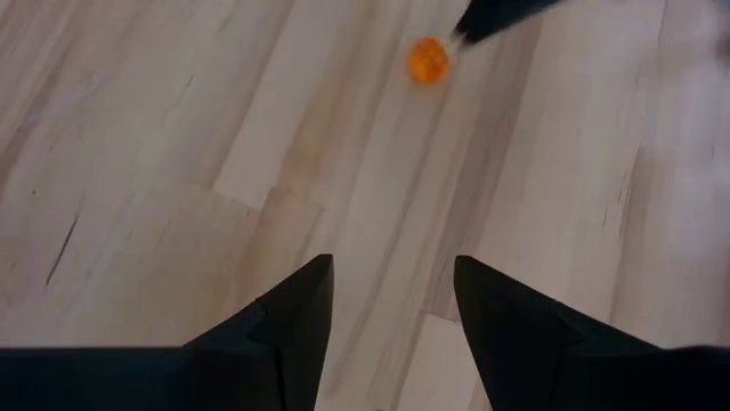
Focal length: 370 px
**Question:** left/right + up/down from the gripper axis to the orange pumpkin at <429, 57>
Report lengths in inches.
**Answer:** right 0.9in, up 2.5in

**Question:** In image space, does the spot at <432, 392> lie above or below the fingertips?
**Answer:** below

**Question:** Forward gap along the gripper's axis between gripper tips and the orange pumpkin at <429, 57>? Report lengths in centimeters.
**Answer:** approximately 11.8cm

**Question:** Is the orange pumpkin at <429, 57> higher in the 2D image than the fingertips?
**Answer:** yes

